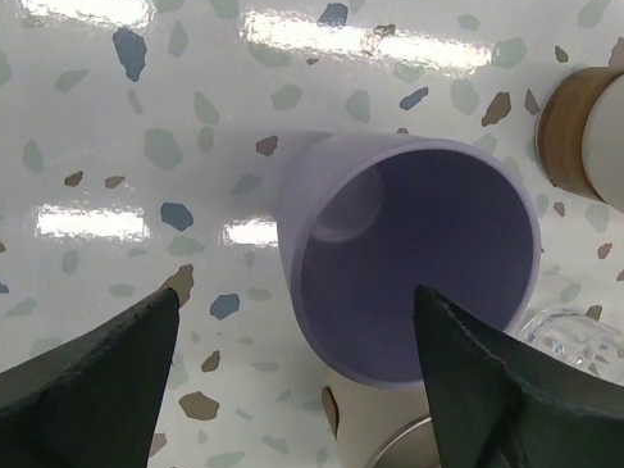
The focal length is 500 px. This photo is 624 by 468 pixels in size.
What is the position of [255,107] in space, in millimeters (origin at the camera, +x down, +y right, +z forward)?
(-58, -26, 225)

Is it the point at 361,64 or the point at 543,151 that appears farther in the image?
the point at 543,151

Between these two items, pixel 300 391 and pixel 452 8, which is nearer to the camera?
pixel 452 8

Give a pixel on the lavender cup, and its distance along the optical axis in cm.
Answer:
(406, 259), 21.5 cm

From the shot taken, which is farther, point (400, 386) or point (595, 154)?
point (595, 154)

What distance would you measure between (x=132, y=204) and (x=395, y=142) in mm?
136

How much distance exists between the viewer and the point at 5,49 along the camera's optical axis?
0.652ft

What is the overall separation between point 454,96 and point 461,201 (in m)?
0.087

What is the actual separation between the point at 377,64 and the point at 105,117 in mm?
124

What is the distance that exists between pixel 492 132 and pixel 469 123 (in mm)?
14

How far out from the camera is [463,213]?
0.589 feet

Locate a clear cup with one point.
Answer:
(611, 355)

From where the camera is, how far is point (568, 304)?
0.968 feet

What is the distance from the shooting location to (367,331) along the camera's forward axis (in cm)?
17.9

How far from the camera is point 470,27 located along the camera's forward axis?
0.767 feet

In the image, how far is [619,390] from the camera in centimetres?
7.5

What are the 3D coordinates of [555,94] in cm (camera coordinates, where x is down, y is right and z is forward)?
(-7.0, 12.2, 24.3)

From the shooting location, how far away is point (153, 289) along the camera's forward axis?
0.241 metres

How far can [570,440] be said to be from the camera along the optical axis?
0.060 metres
